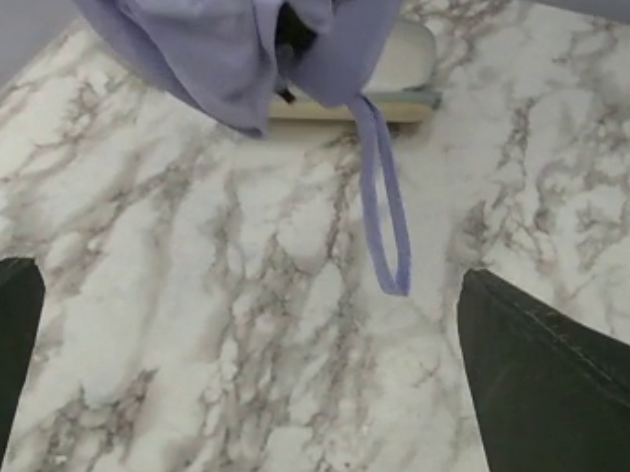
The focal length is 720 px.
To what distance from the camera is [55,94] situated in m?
0.73

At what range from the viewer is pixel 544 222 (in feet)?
2.02

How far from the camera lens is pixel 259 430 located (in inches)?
20.22

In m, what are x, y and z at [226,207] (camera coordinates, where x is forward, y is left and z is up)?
(0.633, 0.079, 0.026)

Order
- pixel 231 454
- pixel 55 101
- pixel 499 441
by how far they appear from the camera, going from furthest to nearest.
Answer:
pixel 55 101
pixel 231 454
pixel 499 441

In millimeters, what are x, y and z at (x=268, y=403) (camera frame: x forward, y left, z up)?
(526, 34, -121)

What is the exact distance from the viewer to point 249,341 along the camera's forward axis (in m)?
0.56

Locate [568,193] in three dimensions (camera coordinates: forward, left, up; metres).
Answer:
(0.633, -0.219, 0.038)

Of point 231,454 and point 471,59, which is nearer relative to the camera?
point 231,454

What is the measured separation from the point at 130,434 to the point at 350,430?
6.16 inches

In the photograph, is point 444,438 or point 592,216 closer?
point 444,438

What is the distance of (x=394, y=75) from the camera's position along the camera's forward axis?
72.0 centimetres

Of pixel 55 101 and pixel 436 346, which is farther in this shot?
pixel 55 101

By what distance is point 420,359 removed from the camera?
0.54 metres

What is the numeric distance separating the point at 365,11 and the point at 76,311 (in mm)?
424

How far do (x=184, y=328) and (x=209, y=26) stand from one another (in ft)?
1.31

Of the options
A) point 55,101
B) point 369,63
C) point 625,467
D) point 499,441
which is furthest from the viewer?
point 55,101

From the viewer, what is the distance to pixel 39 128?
699 mm

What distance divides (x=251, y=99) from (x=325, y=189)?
428 mm

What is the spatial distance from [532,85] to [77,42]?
1.604ft

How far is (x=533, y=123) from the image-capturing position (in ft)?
2.25

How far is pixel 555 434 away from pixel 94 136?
65.3 cm

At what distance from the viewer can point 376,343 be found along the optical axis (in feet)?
1.81
